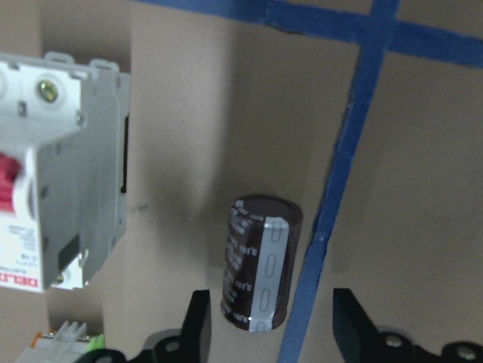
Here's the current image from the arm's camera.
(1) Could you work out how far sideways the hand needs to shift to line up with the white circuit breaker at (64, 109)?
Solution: Left 0.065 metres.
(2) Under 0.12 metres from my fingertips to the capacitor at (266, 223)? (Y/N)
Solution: Y.
